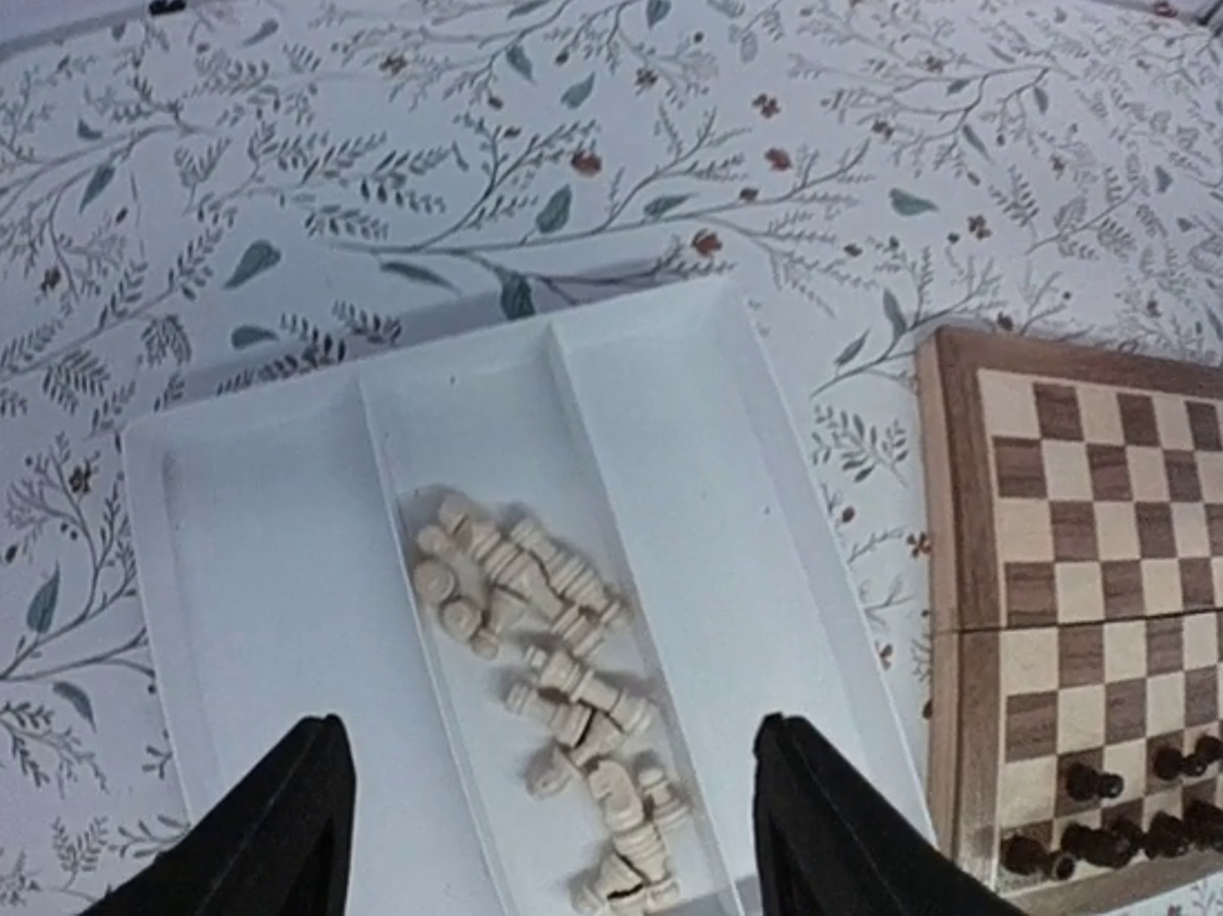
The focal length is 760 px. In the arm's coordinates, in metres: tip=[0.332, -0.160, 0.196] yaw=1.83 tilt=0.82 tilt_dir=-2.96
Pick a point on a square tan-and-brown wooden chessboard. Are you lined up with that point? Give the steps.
Square tan-and-brown wooden chessboard: pixel (1099, 481)
Where the gripper would land if it went straight down: (511, 689)
Gap right in the picture ≈ 0.281 m
Gap up in the picture ≈ 0.074 m
Picture right, in the arm's axes = (cos(yaw), sin(yaw)) = (cos(1.83), sin(1.83)) = (-0.256, 0.967)
Picture up, in the arm's axes = (-sin(yaw), cos(yaw)) = (-0.967, -0.256)
Move = gap right * picture right + gap up * picture up = 0.281 * (-0.256, 0.967) + 0.074 * (-0.967, -0.256) = (-0.143, 0.253) m
Target = tip + move = (0.332, -0.160) + (-0.143, 0.253) = (0.189, 0.093) m
Distance to move = sqrt((-0.143)^2 + 0.253^2) = 0.291 m
Lined up (within 0.02 m)? 0.291 >= 0.02, so no
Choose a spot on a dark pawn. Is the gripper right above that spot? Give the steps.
Dark pawn: pixel (1026, 854)
Where the gripper would land if it went straight down: (511, 689)
Gap right in the picture ≈ 0.209 m
Gap up in the picture ≈ -0.090 m
Picture right, in the arm's axes = (cos(yaw), sin(yaw)) = (cos(1.83), sin(1.83)) = (-0.256, 0.967)
Picture up, in the arm's axes = (-sin(yaw), cos(yaw)) = (-0.967, -0.256)
Move = gap right * picture right + gap up * picture up = 0.209 * (-0.256, 0.967) + (-0.090) * (-0.967, -0.256) = (0.034, 0.225) m
Target = tip + move = (0.332, -0.160) + (0.034, 0.225) = (0.366, 0.065) m
Distance to move = sqrt(0.034^2 + 0.225^2) = 0.228 m
Lined up (within 0.02 m)? 0.228 >= 0.02, so no
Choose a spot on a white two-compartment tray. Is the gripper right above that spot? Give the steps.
White two-compartment tray: pixel (630, 416)
Where the gripper would land if it went straight down: (511, 689)
Gap right in the picture ≈ 0.050 m
Gap up in the picture ≈ 0.113 m
Picture right, in the arm's axes = (cos(yaw), sin(yaw)) = (cos(1.83), sin(1.83)) = (-0.256, 0.967)
Picture up, in the arm's axes = (-sin(yaw), cos(yaw)) = (-0.967, -0.256)
Move = gap right * picture right + gap up * picture up = 0.050 * (-0.256, 0.967) + 0.113 * (-0.967, -0.256) = (-0.122, 0.019) m
Target = tip + move = (0.332, -0.160) + (-0.122, 0.019) = (0.210, -0.141) m
Distance to move = sqrt((-0.122)^2 + 0.019^2) = 0.123 m
Lined up (within 0.02 m)? 0.123 >= 0.02, so no
